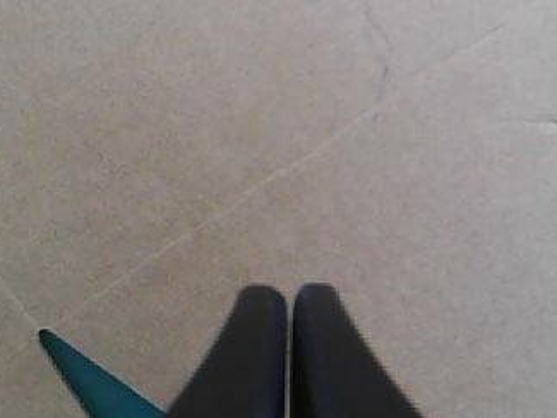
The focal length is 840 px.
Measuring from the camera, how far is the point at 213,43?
185 mm

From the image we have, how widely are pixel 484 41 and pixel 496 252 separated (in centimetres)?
4.9

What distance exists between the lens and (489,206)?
0.641 feet

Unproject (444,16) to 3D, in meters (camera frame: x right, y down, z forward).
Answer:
(0.037, -0.042, 0.183)

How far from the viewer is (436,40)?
0.185 meters

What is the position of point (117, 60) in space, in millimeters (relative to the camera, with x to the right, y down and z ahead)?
(-36, -33, 186)

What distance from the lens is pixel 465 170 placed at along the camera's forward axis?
0.193m

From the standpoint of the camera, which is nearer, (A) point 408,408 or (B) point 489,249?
(A) point 408,408

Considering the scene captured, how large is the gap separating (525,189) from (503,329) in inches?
1.35

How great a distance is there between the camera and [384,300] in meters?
0.202

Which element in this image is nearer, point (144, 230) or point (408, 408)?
point (408, 408)

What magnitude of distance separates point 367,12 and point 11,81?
8.1 centimetres

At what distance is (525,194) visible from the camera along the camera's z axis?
19.4 centimetres

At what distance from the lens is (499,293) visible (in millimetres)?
201

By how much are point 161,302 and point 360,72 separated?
0.071m

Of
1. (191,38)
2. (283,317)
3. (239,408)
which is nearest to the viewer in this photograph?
(239,408)

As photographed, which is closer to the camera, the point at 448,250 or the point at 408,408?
the point at 408,408

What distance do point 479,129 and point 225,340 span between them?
10.7 cm

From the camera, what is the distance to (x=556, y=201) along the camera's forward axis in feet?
0.640

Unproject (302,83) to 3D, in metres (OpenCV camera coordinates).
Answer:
(0.005, -0.028, 0.188)

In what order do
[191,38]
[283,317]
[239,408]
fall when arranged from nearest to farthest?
[239,408]
[283,317]
[191,38]

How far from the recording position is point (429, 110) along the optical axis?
18.9cm

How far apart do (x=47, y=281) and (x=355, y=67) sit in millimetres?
87
